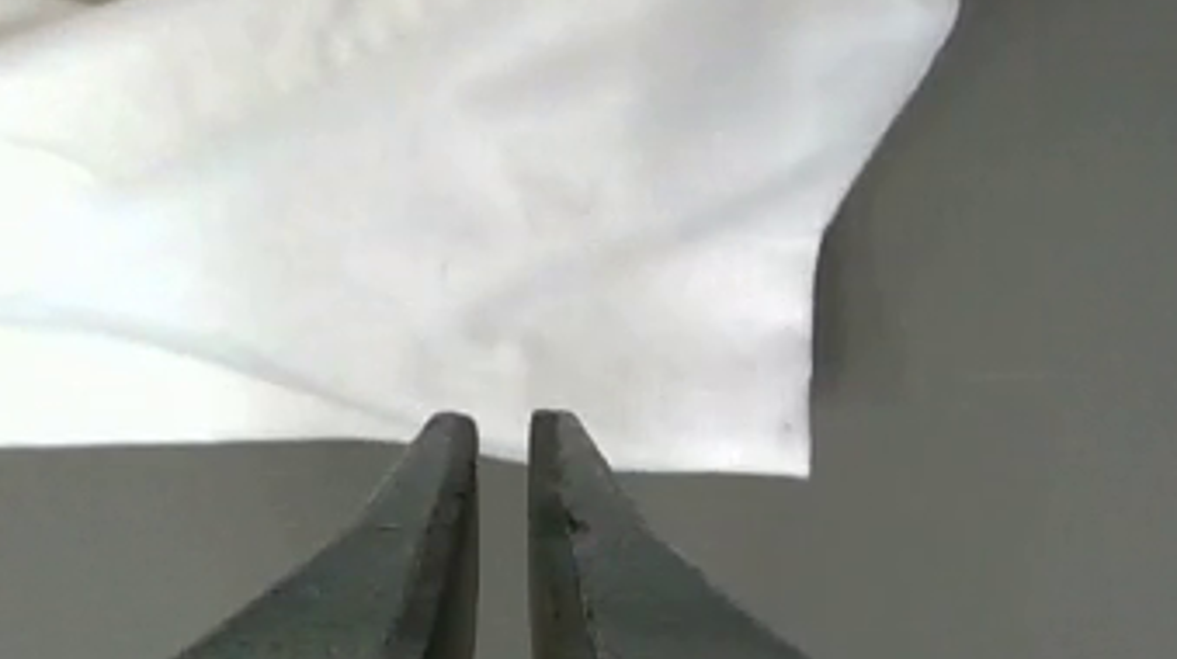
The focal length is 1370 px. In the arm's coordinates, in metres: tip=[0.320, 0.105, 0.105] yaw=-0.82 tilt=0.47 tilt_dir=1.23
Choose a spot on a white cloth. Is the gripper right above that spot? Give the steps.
White cloth: at (362, 36)
Where the gripper would land: (610, 192)
Error right in the image ≈ -0.036 m
Error up in the image ≈ 0.024 m
Image right, in the arm's axes = (cos(yaw), sin(yaw)) = (cos(-0.82), sin(-0.82)) = (0.682, -0.731)
Image up, in the arm's axes = (-sin(yaw), cos(yaw)) = (0.731, 0.682)
Move = error right · image right + error up · image up = -0.036 · (0.682, -0.731) + 0.024 · (0.731, 0.682) = (-0.007, 0.043) m
Goal = tip + move = (0.320, 0.105) + (-0.007, 0.043) = (0.313, 0.148) m
Distance to move = √((-0.007)² + 0.043²) = 0.044 m
Lined up (within 0.02 m)? 0.044 ≥ 0.02, so no
